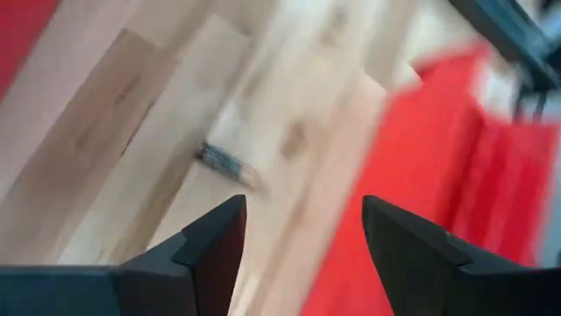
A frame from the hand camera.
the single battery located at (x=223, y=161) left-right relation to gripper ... left
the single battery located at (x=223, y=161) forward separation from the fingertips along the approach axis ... 11 cm
